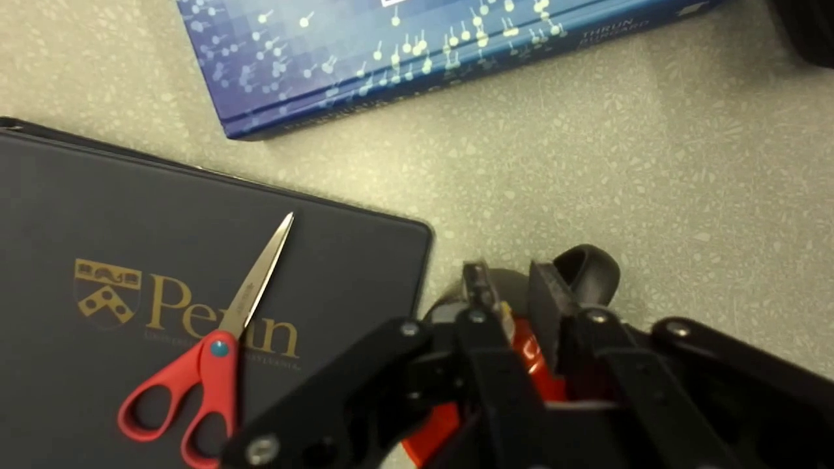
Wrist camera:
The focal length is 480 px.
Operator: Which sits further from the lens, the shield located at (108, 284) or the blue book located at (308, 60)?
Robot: The shield.
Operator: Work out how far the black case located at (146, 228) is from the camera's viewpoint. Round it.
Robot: 26 centimeters.
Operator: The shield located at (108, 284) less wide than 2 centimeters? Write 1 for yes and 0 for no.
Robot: 0
